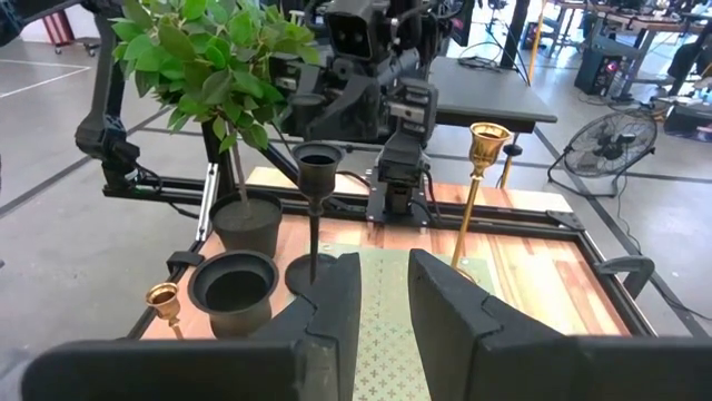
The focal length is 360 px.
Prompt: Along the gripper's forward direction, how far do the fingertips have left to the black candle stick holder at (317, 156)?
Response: 12.8 cm.

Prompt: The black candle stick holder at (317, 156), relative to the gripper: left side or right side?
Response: Left.

